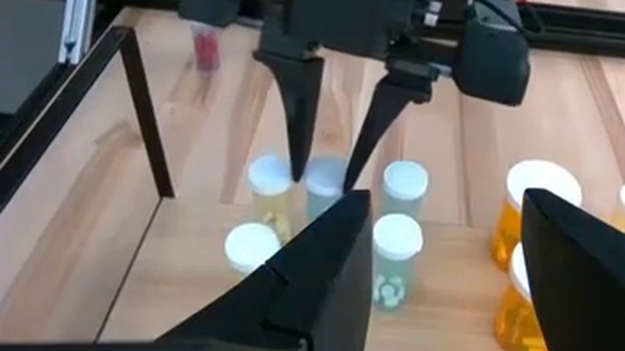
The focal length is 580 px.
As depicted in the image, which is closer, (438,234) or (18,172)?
(18,172)

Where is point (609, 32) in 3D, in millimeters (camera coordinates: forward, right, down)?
(614, 344, -164)

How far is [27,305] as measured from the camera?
0.410m

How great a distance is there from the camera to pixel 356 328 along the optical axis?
8.8 centimetres

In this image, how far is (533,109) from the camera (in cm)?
54.1

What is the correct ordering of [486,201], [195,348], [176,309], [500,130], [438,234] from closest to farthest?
[195,348]
[176,309]
[438,234]
[486,201]
[500,130]

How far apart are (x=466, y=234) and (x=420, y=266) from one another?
0.042 meters

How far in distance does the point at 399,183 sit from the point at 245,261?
0.319 feet

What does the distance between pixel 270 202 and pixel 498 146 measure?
0.832 feet

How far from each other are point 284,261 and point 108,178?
43.6 cm

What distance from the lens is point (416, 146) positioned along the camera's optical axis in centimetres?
50.7

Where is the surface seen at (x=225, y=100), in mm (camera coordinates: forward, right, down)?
(552, -78, -71)

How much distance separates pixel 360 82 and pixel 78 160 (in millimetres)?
257

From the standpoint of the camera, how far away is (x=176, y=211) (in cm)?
40.3

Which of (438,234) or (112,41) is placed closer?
(112,41)

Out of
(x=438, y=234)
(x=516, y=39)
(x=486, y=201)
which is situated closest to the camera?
(x=516, y=39)

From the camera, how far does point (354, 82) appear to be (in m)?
0.571

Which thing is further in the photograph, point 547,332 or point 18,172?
point 18,172

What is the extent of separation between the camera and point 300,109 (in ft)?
1.032

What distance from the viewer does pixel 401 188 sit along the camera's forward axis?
0.333m

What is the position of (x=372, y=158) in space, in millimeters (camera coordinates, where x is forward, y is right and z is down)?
(497, 53, -15)

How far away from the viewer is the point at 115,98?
1.816 feet

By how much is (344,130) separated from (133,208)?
18.4 cm
